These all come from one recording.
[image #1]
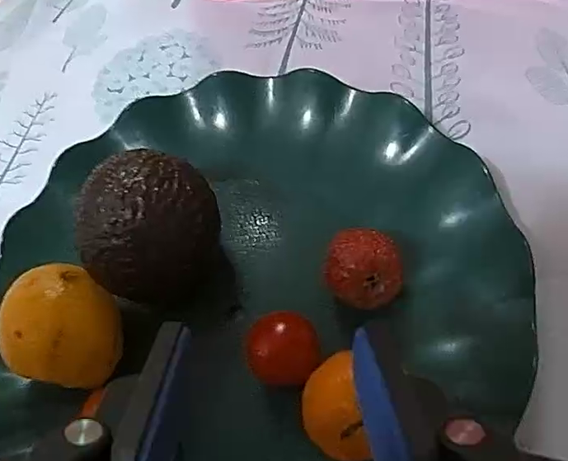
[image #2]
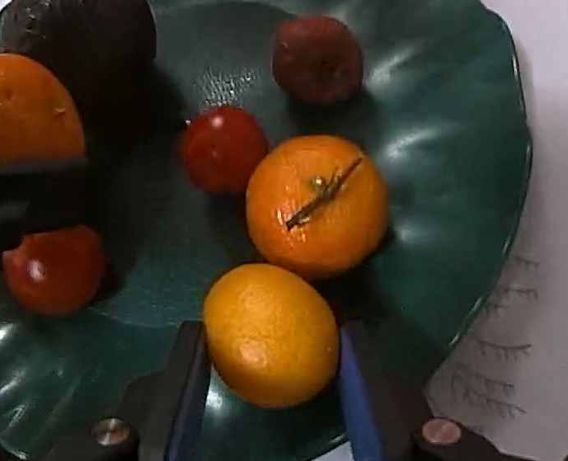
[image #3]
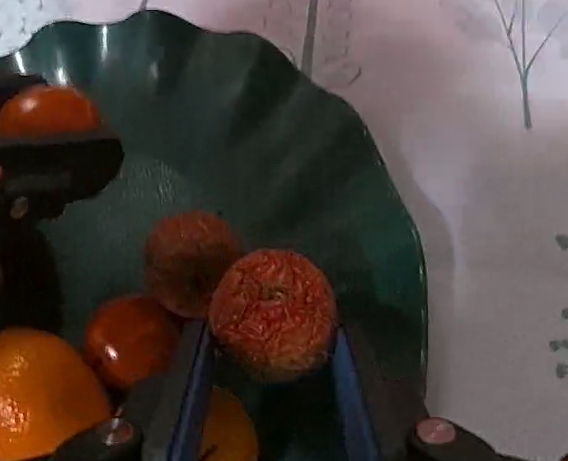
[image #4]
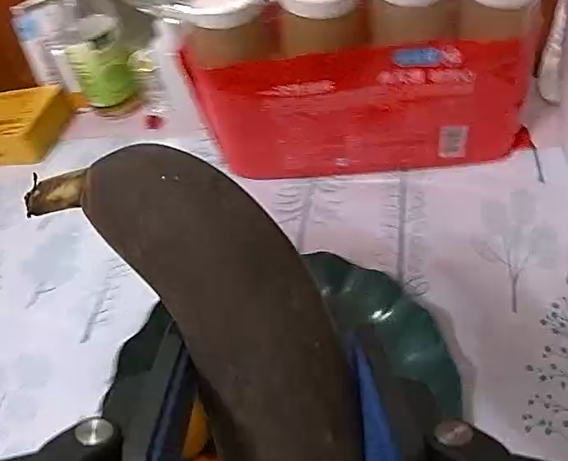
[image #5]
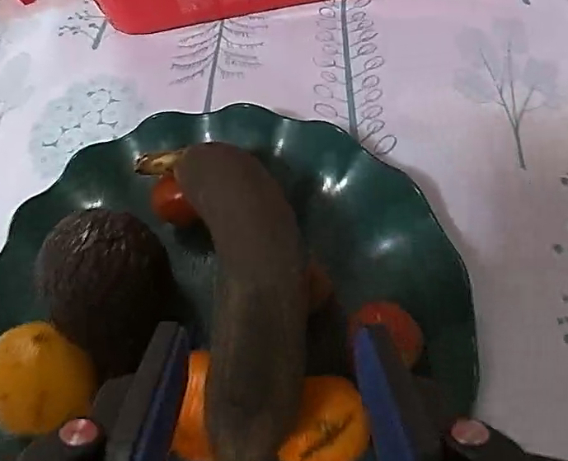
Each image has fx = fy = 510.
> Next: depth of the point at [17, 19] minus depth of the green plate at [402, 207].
165 millimetres
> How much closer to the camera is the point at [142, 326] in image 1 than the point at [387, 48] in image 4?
124 millimetres
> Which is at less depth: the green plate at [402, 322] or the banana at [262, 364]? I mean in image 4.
the banana
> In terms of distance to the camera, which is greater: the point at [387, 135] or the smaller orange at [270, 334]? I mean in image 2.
the point at [387, 135]
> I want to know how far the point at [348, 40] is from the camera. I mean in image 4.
340 millimetres
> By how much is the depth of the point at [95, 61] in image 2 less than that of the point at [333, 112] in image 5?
125 millimetres
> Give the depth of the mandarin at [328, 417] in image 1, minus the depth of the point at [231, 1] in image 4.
-172 millimetres
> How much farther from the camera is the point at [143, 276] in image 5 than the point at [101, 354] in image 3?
66 millimetres
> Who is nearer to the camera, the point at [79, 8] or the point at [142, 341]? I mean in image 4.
the point at [142, 341]
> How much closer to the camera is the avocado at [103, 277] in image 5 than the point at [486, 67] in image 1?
76 millimetres
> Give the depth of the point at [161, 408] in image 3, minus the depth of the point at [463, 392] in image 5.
-93 millimetres
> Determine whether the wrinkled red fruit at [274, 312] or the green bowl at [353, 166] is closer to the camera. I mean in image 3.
the wrinkled red fruit
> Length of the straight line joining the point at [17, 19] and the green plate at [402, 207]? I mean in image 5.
383 millimetres
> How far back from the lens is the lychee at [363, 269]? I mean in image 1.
184 millimetres
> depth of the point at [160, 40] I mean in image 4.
480 millimetres
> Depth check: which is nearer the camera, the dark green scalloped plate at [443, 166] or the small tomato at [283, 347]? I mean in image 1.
the small tomato
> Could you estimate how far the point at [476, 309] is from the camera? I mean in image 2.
117 millimetres
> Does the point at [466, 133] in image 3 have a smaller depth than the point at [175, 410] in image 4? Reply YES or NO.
NO
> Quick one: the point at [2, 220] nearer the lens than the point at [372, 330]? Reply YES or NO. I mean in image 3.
YES
